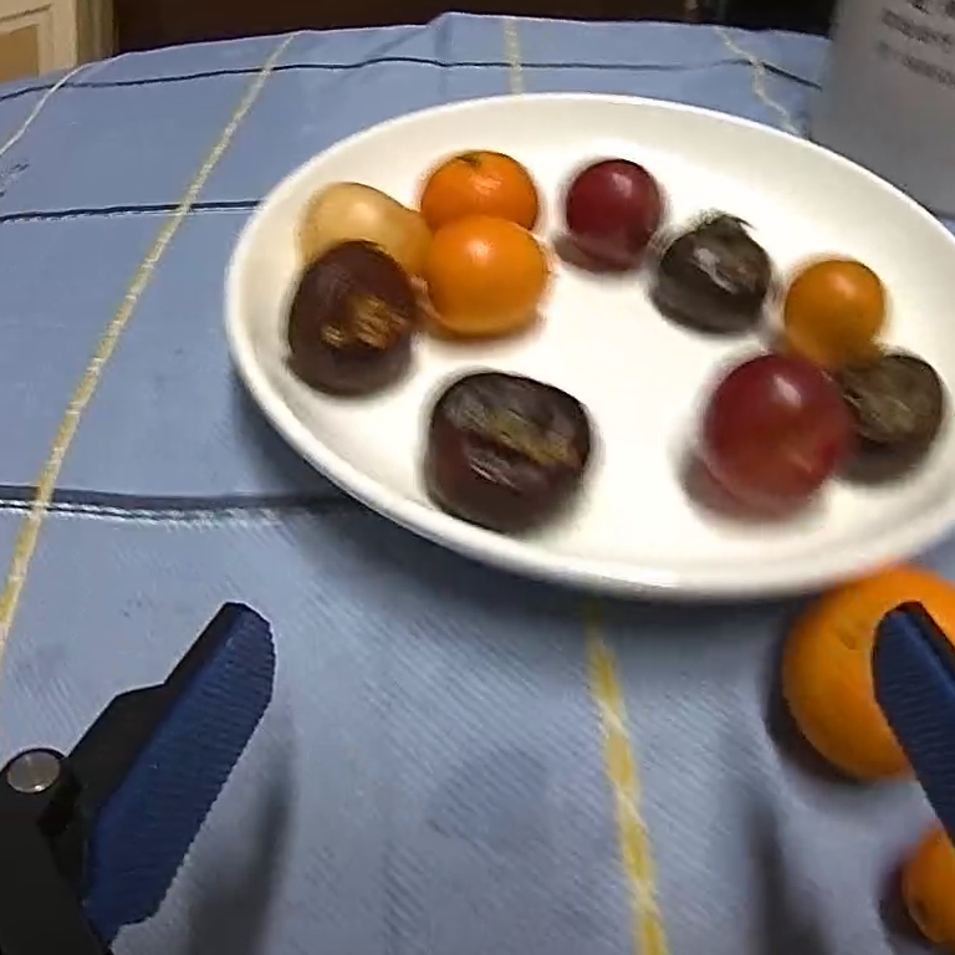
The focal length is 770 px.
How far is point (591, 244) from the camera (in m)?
0.265
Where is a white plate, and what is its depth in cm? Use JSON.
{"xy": [633, 536], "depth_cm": 18.7}
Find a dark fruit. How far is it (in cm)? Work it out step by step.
Pixel: (509, 440)
Edges: (428, 428), (583, 476)
Span in the image = √((583 − 428)² + (476 − 428)²) = 162 px
True span ≈ 3.8 cm
Depth = focal length × true span / span in the image = 770 × 3.8 / 162 = 18.1 cm
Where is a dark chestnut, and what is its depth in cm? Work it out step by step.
Pixel: (716, 277)
Edges: (695, 328), (733, 218)
Span in the image = √((733 − 695)² + (328 − 218)²) = 116 px
True span ≈ 4.0 cm
Depth = focal length × true span / span in the image = 770 × 4.0 / 116 = 26.6 cm
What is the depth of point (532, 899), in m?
0.130
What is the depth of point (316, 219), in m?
0.221
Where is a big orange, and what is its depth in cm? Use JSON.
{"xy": [827, 653], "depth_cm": 14.3}
